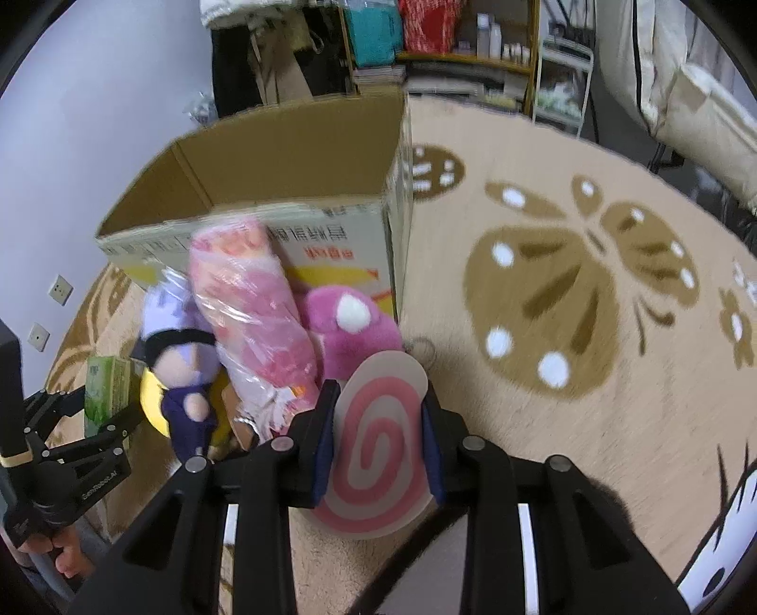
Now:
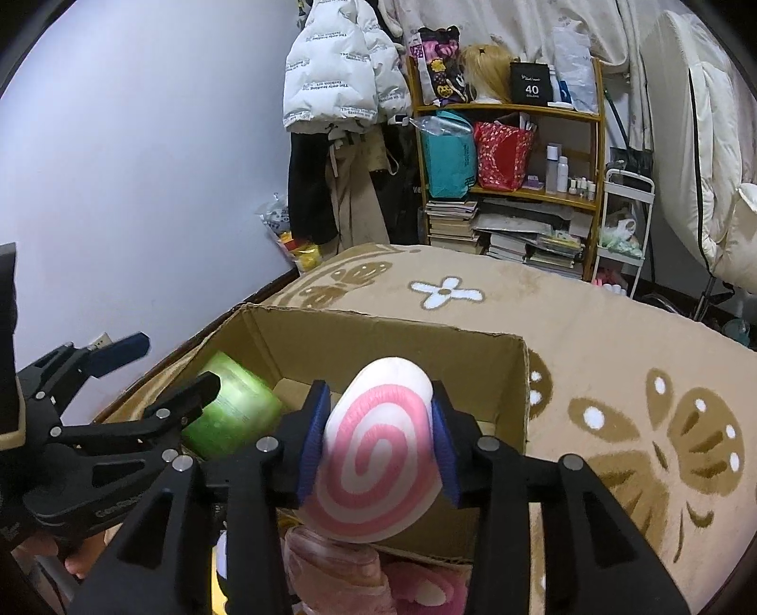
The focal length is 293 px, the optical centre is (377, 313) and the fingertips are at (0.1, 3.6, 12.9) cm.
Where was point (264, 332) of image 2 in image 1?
[191, 160]
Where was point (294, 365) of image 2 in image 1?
[221, 185]
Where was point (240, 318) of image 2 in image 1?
[169, 153]
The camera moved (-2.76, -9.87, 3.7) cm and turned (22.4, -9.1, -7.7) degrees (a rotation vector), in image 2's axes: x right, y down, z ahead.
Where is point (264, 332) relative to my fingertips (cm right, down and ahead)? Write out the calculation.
Same point in image 1: (191, 160)
Lens distortion: too large to triangulate
Depth ~ 27.3 cm
Right of the camera ~ -11.1 cm
Down from the camera ~ 1.8 cm
From the fingertips = (right, down, depth) - fingertips = (-11.1, 1.8, 27.3) - (0.1, 3.6, 12.9) = (-11.2, -1.8, 14.4) cm
Between the fingers? no
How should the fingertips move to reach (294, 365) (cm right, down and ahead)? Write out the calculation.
Same point in image 1: (221, 185)
Lens distortion: too large to triangulate
Depth ~ 29.4 cm
Right of the camera ~ -8.6 cm
Down from the camera ~ 5.4 cm
From the fingertips = (right, down, depth) - fingertips = (-8.6, 5.4, 29.4) - (0.1, 3.6, 12.9) = (-8.7, 1.8, 16.5) cm
Between the fingers? no
